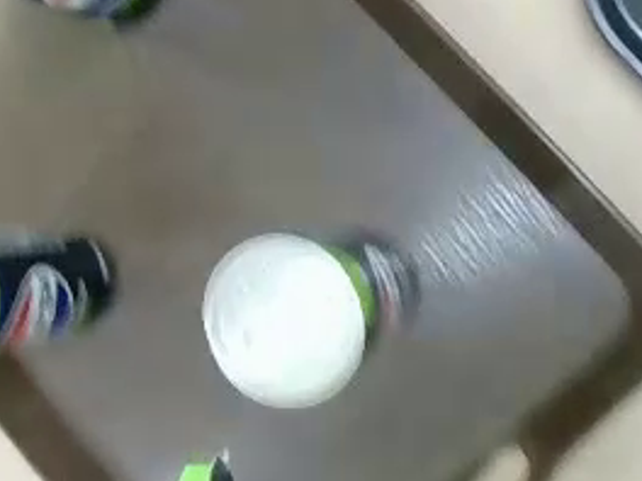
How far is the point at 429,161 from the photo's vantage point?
1.249 ft

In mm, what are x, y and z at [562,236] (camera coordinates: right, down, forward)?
(103, -1, 368)

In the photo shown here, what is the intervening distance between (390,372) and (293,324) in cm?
12.8

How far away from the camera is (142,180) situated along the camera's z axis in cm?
41.5

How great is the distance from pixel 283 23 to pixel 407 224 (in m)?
0.108

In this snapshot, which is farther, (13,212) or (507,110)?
(13,212)

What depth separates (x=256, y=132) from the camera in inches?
15.71

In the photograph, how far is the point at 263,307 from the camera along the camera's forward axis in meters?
0.275

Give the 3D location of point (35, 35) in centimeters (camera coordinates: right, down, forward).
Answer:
(-14.8, -10.2, 42.7)

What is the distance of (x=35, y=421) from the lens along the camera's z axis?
429 mm

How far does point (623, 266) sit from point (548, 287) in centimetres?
3.4

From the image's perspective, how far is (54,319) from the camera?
0.372 meters

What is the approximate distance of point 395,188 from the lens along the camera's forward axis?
0.385m

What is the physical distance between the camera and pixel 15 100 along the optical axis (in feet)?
1.414

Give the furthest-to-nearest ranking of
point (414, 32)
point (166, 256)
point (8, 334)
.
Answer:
point (166, 256) > point (414, 32) > point (8, 334)

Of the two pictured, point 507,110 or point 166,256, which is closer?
point 507,110

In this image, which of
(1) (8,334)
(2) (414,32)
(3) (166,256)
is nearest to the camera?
(1) (8,334)

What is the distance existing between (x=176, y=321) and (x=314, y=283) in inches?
6.32

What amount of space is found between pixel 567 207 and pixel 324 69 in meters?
0.124

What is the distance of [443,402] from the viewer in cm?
38.6

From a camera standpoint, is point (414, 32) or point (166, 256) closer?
point (414, 32)

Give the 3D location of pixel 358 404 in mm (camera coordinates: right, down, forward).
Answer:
(16, 75, 396)

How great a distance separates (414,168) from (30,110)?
0.648 ft
